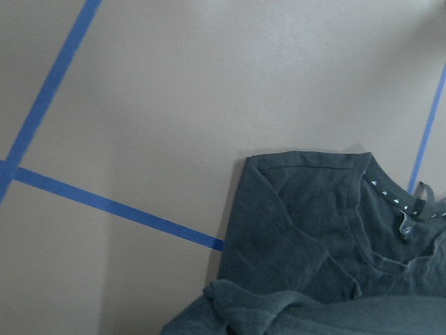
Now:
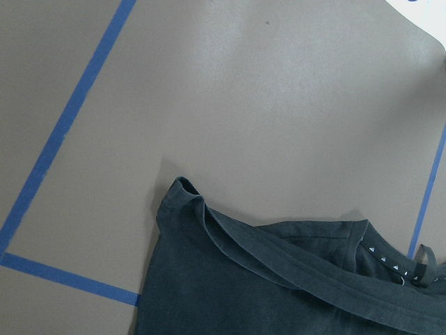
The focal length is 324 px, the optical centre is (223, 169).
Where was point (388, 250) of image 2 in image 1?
[389, 185]
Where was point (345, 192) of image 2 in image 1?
[349, 126]
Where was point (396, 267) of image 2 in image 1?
[396, 201]
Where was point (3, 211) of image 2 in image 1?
[16, 126]
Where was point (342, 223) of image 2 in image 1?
[346, 155]
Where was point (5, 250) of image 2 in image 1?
[18, 166]
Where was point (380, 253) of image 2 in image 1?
[382, 187]
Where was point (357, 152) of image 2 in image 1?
[361, 87]
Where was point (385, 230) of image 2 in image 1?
[387, 165]
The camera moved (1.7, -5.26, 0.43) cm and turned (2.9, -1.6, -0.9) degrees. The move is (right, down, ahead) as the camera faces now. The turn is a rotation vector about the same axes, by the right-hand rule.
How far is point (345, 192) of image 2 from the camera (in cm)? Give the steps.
Same point in image 1: (349, 126)
Lens distortion: small
Corrected for the turn = (349, 126) rotated by (-2.9, 1.6, 0.9) degrees = (359, 144)
Shift in y = 144 - 192 = -48 px
Pixels from centre = 144 - 169 = -25 px
Depth = (focal length * move down - pixels from centre * move ahead) / shift = (324 * (-5.26) - (-25) * 0.43) / (-48) = (-1704.24 - (-10.75)) / (-48) = -1693.49 / (-48) = 35.3 cm
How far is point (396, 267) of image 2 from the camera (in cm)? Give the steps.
Same point in image 1: (396, 201)
Lens distortion: small
Corrected for the turn = (396, 201) rotated by (-2.9, 1.6, 0.9) degrees = (408, 221)
Shift in y = 221 - 267 = -46 px
Pixels from centre = 221 - 169 = 52 px
Depth = (focal length * move down - pixels from centre * move ahead) / shift = (324 * (-5.26) - 52 * 0.43) / (-46) = (-1704.24 - 22.36) / (-46) = -1726.6 / (-46) = 37.5 cm
